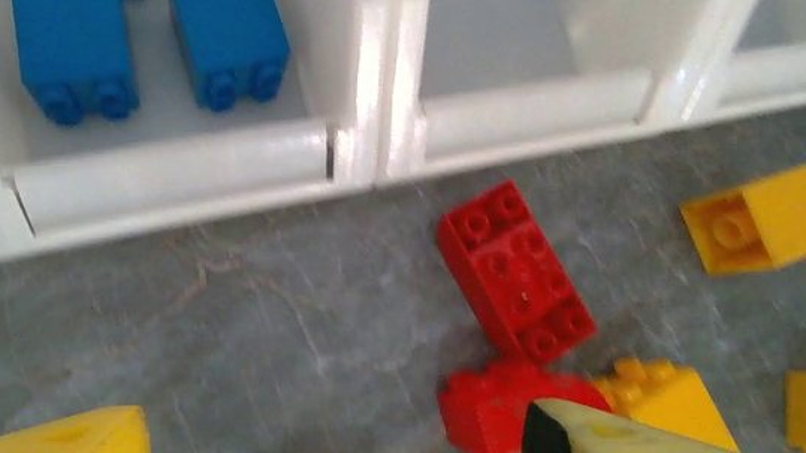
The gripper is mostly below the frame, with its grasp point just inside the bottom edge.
- shift to point the jaws at the containers at (368, 51): 1 cm right, 4 cm up
- depth of the containers at (368, 51): 16 cm
